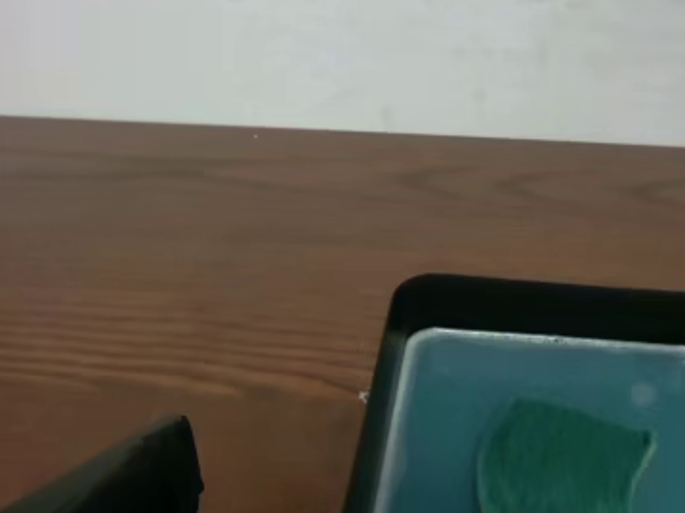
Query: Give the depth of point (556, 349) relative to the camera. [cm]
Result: around 33.2 centimetres
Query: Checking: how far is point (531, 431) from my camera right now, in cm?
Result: around 26.0 centimetres
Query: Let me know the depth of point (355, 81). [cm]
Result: around 58.4 centimetres
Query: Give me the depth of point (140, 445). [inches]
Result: around 3.5 inches
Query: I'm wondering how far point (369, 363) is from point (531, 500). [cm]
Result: around 12.9 centimetres
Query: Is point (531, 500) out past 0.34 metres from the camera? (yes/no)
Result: no
